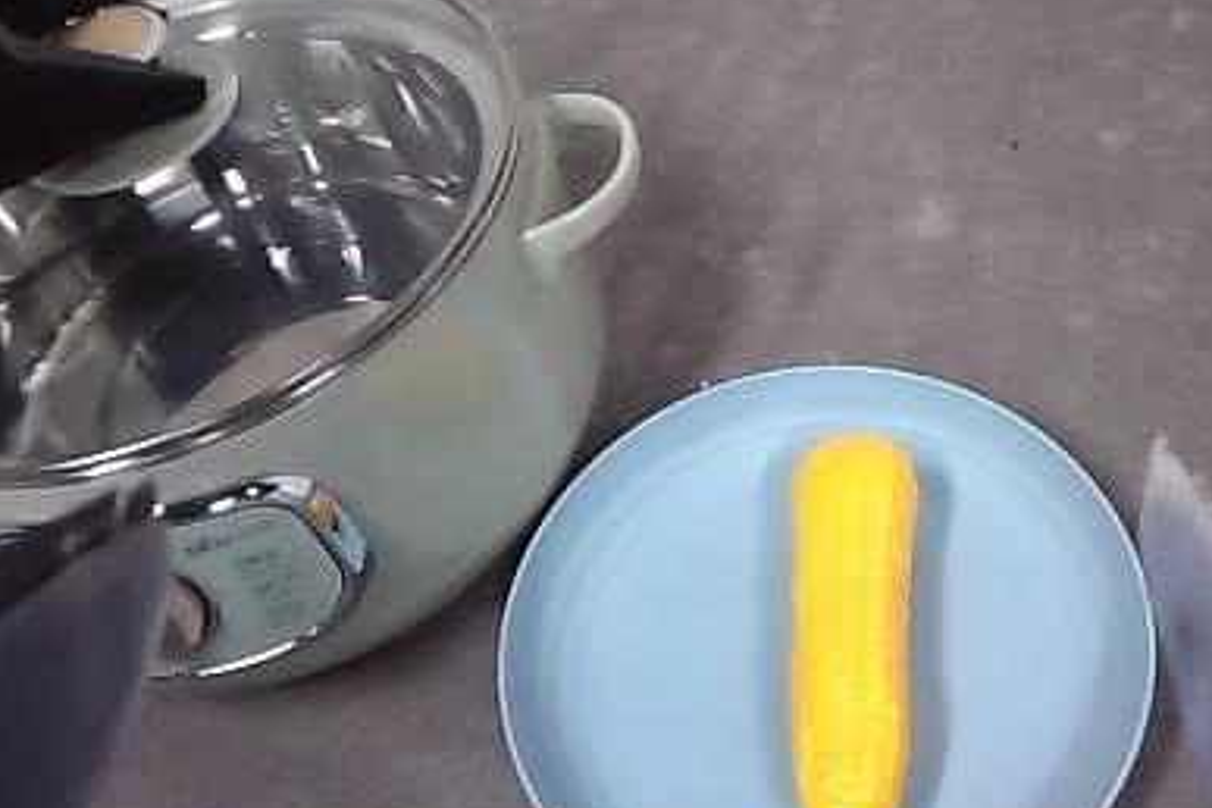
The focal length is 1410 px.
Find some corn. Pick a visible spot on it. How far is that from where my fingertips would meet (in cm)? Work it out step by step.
Where the fingertips would meet: at (665, 518), depth ≈ 13.4 cm
Corn: at (853, 643), depth ≈ 41.0 cm
Ahead = object depth − fingertip depth = 41.0 − 13.4 = 27.6 cm
Right of the fingertips ≈ 5.4 cm
Down from the fingertips ≈ 9.0 cm
Distance = √(ahead² + right² + down²) = √(27.6² + 5.4² + 9.0²) = 29.5 cm
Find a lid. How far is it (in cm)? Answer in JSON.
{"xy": [299, 217], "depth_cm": 57.6}
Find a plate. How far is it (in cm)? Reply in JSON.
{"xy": [643, 690], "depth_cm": 44.8}
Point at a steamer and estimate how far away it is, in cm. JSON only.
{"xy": [486, 380], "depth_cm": 43.6}
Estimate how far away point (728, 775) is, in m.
0.423
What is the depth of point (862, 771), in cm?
38.8
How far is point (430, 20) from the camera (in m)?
0.506
